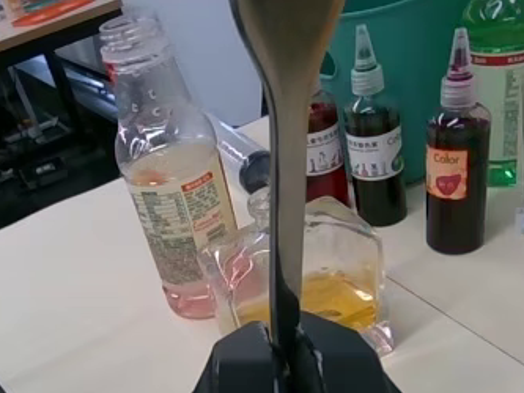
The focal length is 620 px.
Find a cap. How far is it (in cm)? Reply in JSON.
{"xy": [367, 74], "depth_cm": 41.6}
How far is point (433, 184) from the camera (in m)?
0.408
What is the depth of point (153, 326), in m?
0.436
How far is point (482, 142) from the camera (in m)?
0.387
